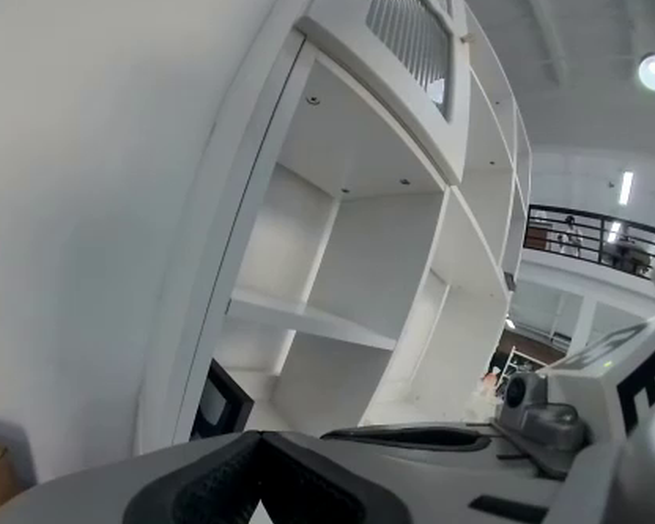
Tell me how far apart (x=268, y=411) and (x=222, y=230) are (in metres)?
0.423

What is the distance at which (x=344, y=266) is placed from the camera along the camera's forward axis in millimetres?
460

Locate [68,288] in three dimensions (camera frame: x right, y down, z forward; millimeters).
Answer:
(-385, 19, 225)

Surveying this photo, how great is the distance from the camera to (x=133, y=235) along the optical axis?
0.953 feet

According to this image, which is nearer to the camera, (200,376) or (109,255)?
(200,376)

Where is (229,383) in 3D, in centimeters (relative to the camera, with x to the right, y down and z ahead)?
(-9.6, 12.2, 20.3)

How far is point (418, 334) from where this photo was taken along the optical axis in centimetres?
88.7

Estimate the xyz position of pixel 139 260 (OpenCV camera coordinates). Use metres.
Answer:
(-0.287, -0.015, 0.298)

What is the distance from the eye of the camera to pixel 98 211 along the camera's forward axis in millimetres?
255

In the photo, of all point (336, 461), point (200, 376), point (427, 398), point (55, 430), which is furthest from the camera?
point (427, 398)

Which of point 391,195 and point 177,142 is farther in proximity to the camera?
point 391,195

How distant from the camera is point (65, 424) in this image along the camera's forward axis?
0.193 meters

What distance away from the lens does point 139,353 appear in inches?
11.72

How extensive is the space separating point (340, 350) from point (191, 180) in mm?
380

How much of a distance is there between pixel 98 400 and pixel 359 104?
59.5cm

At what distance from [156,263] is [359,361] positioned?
0.364 meters

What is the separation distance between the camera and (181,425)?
0.145 meters

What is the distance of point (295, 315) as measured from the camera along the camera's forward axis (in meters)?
0.212

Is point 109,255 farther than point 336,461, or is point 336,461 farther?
point 109,255

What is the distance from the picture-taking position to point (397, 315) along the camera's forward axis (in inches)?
13.80

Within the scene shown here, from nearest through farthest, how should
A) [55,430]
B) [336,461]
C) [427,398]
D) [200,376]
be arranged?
[336,461] → [200,376] → [55,430] → [427,398]

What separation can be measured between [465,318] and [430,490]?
3.323 ft

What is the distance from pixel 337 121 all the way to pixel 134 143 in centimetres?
29.5
